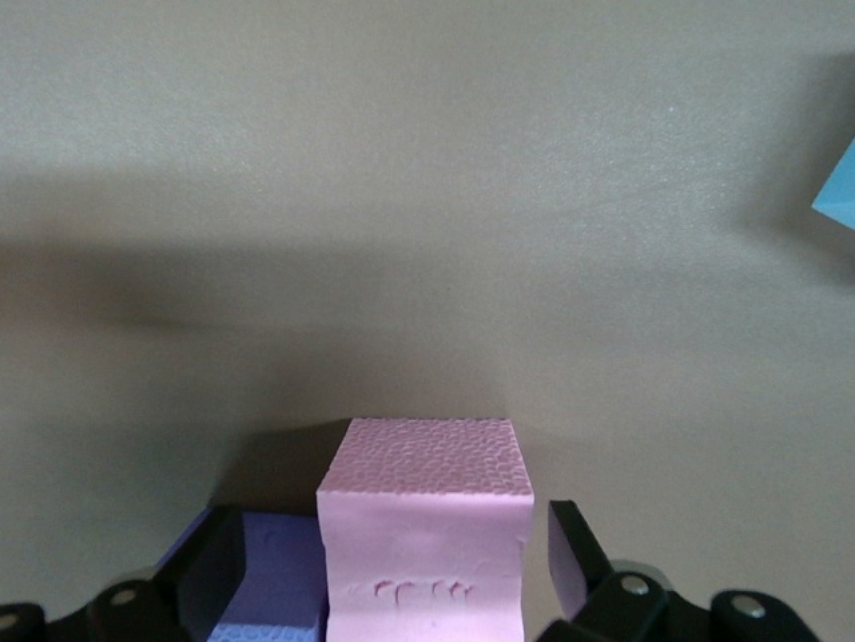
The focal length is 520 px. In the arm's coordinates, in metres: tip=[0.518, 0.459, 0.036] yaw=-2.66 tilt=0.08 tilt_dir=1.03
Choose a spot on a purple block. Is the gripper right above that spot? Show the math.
Purple block: at (274, 589)
Where the gripper would land: (396, 511)
Gap right in the picture ~ -0.038 m
Gap up in the picture ~ -0.024 m
Picture right, in the arm's axes = (cos(yaw), sin(yaw)) = (cos(-2.66), sin(-2.66)) = (-0.886, -0.463)
Picture up, in the arm's axes = (-sin(yaw), cos(yaw)) = (0.463, -0.886)
Move = gap right * picture right + gap up * picture up = -0.038 * (-0.886, -0.463) + (-0.024) * (0.463, -0.886) = (0.023, 0.039) m
New position = tip + move = (0.518, 0.459) + (0.023, 0.039) = (0.541, 0.498) m
Distance to move = sqrt(0.023**2 + 0.039**2) = 0.045 m
Lined up (within 0.02 m)? 0.045 >= 0.02, so no
